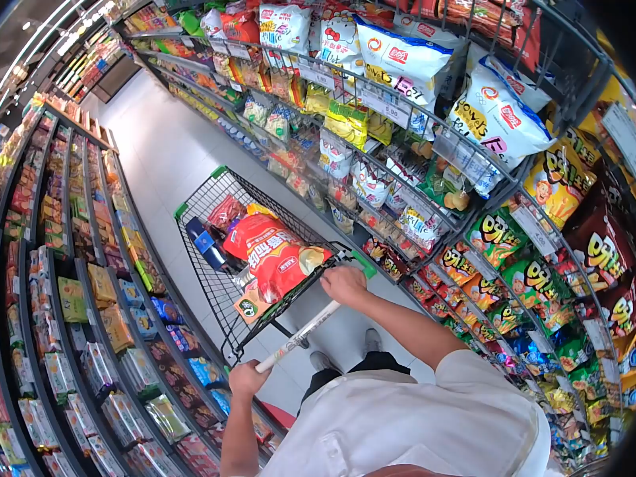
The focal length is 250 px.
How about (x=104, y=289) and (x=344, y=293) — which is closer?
(x=344, y=293)

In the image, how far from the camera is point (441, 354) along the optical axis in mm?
372

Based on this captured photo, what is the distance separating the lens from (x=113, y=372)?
26.00 inches

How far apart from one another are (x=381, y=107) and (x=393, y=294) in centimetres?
120.9

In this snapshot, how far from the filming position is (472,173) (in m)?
0.340

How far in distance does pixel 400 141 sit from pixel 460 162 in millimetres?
417

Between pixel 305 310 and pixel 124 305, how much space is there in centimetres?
111.4

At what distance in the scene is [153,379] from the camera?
842mm

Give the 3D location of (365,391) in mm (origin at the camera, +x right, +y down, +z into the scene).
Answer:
(88, 262, 358)

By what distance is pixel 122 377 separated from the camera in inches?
27.16

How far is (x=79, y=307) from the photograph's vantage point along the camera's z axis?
0.753m

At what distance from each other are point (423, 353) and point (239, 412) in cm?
44.2

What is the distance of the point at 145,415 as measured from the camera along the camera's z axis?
2.076 feet

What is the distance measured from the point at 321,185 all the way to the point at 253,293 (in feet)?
2.373

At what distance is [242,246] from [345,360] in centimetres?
94.8

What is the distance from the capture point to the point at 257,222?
956 mm

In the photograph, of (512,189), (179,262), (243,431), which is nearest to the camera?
(512,189)

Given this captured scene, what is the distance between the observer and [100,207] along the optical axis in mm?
1505

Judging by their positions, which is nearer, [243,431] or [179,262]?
[243,431]

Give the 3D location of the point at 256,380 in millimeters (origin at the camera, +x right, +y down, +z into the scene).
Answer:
(-157, 379, 558)

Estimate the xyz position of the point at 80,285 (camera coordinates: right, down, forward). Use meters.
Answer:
(-1.272, 0.235, 0.826)

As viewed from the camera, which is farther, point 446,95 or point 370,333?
point 370,333

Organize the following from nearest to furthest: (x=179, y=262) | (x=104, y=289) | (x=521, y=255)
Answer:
(x=521, y=255) < (x=104, y=289) < (x=179, y=262)
